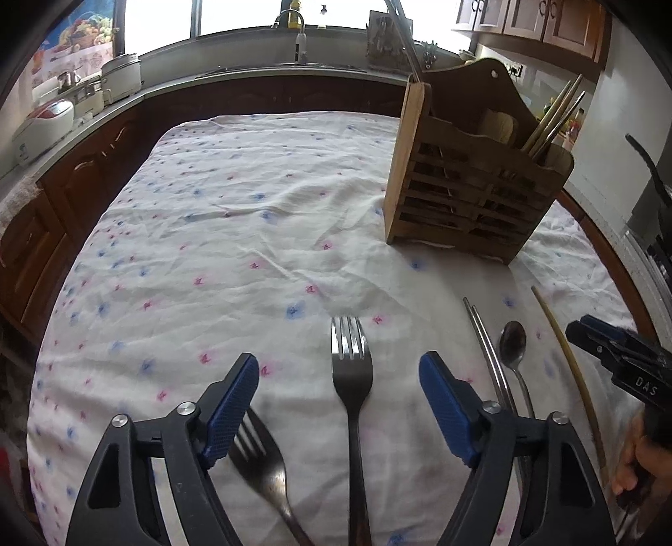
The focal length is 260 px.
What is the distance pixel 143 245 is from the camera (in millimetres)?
190

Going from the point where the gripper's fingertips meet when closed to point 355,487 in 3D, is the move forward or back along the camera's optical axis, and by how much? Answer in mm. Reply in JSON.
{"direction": "back", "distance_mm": 22}

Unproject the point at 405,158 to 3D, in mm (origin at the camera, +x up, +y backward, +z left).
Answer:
(97, -174, -49)

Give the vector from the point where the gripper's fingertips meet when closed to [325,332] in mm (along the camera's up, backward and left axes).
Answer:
(6, -34, 9)

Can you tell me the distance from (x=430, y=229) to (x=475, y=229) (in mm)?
44

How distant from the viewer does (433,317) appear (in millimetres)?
181

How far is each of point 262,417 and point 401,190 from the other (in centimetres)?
18.1

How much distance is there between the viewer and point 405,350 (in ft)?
0.536

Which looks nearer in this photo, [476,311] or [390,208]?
[476,311]

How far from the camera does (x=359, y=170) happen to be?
29.7cm

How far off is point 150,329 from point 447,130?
0.810 feet

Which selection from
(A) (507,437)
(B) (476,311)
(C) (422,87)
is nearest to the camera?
(A) (507,437)

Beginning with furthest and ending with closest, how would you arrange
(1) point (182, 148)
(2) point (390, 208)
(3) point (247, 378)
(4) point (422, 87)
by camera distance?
(1) point (182, 148)
(2) point (390, 208)
(4) point (422, 87)
(3) point (247, 378)

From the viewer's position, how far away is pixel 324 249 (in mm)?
208

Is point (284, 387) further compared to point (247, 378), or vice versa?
point (284, 387)

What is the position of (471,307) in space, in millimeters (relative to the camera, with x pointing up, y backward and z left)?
(-16, -192, -107)

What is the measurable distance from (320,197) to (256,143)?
0.589 ft

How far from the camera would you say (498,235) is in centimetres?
20.8

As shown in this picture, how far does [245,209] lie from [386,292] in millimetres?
153

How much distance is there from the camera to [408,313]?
0.181 meters

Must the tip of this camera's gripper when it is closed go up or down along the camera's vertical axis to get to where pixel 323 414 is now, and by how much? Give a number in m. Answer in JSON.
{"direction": "down", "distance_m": 0.036}

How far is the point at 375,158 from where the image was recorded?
32.6 cm

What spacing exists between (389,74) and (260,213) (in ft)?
4.186

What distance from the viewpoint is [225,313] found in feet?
0.533

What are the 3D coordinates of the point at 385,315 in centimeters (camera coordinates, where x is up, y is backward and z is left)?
(-1.9, -17.8, -3.1)

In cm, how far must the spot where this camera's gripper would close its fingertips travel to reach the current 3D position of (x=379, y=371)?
3.7
